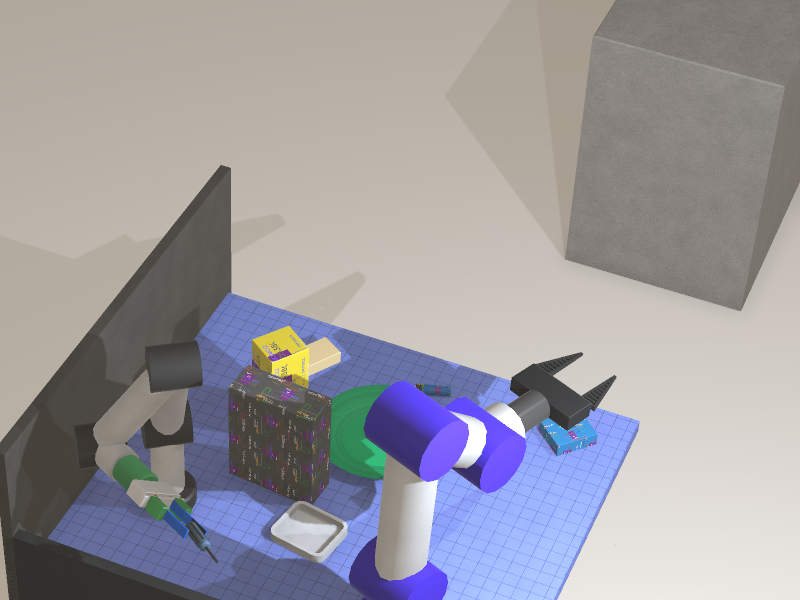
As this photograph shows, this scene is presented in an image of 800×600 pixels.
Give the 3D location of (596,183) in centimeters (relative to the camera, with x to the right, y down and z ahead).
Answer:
(47.3, -28.0, 533.6)

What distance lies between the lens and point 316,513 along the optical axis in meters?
3.802

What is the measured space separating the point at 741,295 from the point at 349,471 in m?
1.794

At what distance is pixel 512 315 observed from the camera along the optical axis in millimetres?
5358

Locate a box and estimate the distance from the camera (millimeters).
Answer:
(567, 439), 3940 millimeters

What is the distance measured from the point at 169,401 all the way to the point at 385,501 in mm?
397

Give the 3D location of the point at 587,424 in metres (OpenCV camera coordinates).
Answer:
(0.336, 0.223, 3.971)

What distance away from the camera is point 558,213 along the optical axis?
18.577 ft

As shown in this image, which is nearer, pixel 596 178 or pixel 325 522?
pixel 325 522

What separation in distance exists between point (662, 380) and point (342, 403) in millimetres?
1409

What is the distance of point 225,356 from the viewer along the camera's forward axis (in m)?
4.102

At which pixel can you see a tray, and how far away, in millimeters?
(309, 531), 3777 millimeters

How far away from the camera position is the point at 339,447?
392.6 cm

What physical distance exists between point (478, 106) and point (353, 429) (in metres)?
2.184

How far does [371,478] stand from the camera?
12.739 feet

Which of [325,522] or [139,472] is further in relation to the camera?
[325,522]

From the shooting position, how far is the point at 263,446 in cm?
378.7

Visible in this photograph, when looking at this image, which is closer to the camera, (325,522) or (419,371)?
(325,522)

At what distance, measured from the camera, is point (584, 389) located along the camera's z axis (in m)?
5.173
